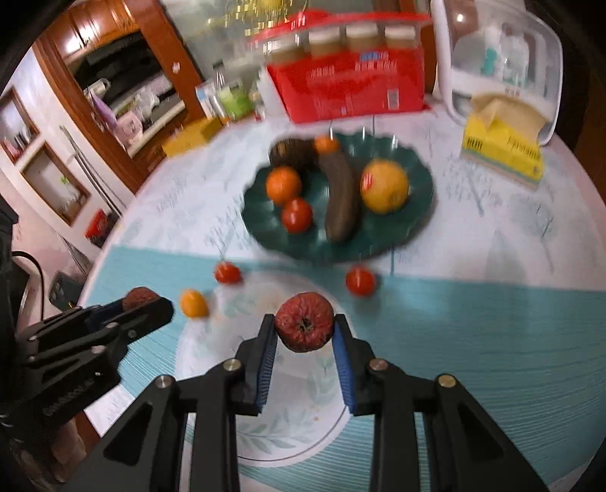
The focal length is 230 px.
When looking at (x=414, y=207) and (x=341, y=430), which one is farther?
(x=414, y=207)

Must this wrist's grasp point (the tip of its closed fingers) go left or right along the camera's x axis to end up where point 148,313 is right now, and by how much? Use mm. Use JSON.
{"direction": "left", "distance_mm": 96}

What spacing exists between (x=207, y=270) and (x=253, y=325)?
0.107 m

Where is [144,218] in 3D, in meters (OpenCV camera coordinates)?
(-0.358, -0.094, 0.426)

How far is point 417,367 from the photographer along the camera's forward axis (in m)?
0.162

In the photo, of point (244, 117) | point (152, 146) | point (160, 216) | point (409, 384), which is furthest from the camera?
point (152, 146)

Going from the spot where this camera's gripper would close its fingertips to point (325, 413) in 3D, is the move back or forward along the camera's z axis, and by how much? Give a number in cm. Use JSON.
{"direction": "forward", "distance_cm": 3.4}

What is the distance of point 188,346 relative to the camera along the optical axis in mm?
232

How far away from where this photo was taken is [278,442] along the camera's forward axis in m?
0.157

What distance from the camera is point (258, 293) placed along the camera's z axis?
0.243 m

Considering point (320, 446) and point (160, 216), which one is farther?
point (160, 216)

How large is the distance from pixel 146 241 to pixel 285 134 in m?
0.350

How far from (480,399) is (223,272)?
0.284m

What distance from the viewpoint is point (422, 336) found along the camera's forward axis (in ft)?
0.570

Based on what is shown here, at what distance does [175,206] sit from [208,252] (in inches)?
7.33

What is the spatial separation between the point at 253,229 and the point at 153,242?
0.785 ft

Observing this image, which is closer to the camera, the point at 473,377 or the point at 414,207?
the point at 473,377

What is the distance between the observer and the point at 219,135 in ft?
1.769

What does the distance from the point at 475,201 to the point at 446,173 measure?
59mm

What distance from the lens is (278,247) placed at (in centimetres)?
24.4

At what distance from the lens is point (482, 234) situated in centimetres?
20.0

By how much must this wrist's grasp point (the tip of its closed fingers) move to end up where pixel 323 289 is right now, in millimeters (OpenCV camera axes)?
(18, -8, 96)

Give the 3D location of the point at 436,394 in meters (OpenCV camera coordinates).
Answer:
(0.047, 0.048, 0.062)

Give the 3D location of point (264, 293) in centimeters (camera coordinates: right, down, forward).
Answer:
(-4.1, 3.5, 24.2)

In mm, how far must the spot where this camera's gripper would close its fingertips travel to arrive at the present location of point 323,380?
85

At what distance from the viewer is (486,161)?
0.758ft

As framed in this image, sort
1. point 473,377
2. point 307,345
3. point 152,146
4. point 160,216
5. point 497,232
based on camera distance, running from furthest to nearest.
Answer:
point 152,146
point 160,216
point 497,232
point 473,377
point 307,345
